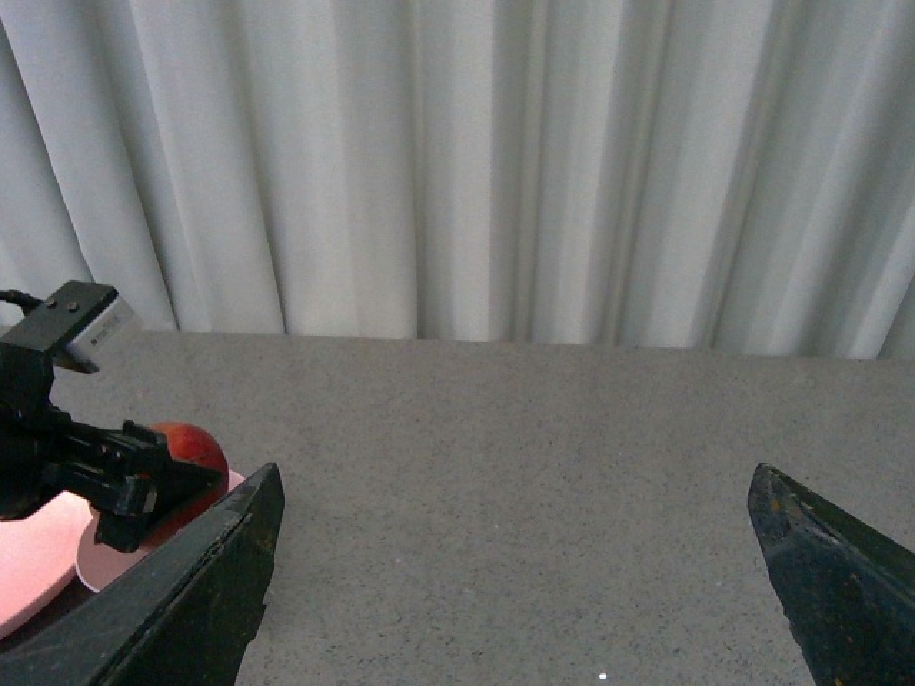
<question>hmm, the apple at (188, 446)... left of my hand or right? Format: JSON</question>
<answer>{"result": "left"}</answer>
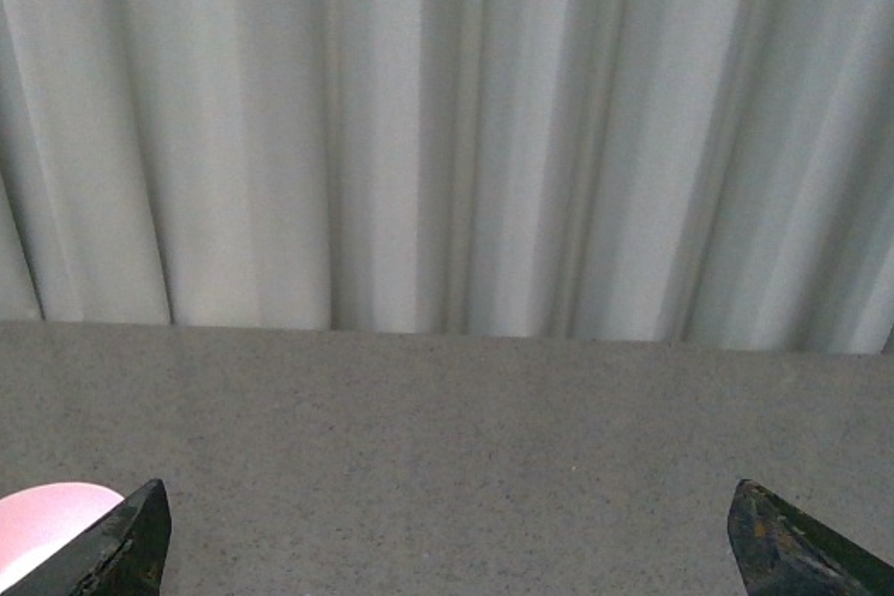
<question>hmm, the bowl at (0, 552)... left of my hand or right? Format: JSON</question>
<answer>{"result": "left"}</answer>
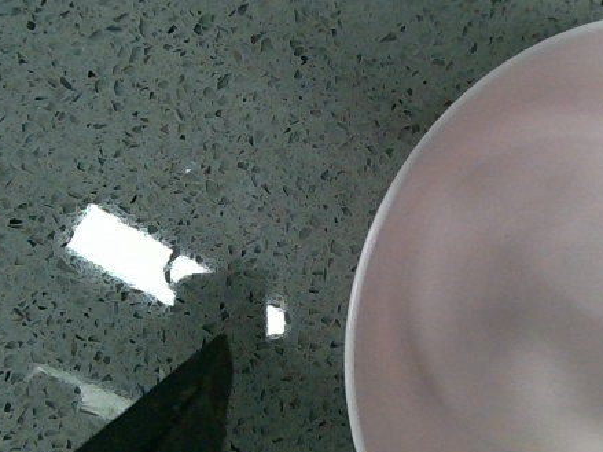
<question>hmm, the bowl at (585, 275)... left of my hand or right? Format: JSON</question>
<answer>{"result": "right"}</answer>
